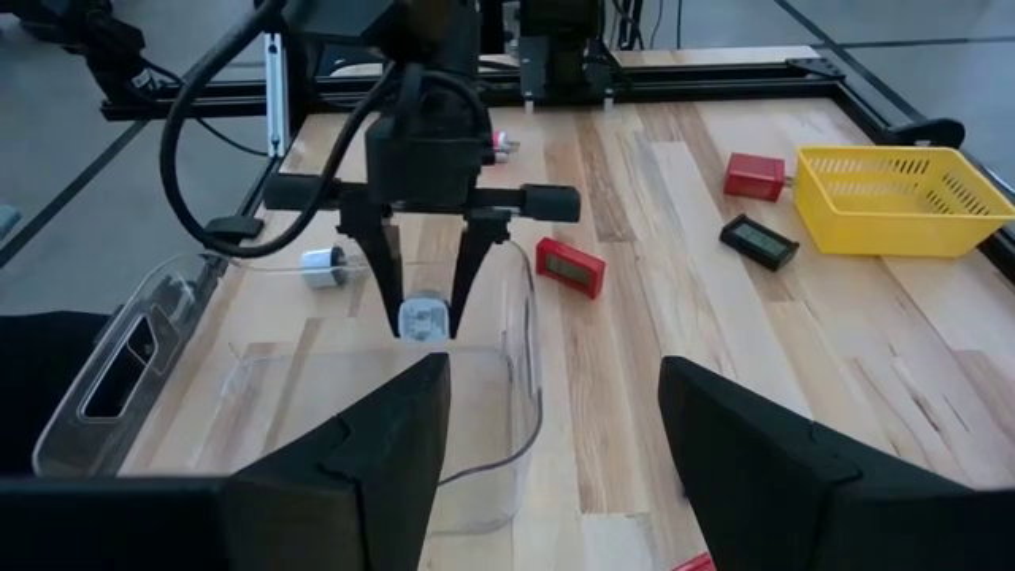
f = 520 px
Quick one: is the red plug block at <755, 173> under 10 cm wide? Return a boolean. True
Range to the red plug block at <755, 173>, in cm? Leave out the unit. 54.1
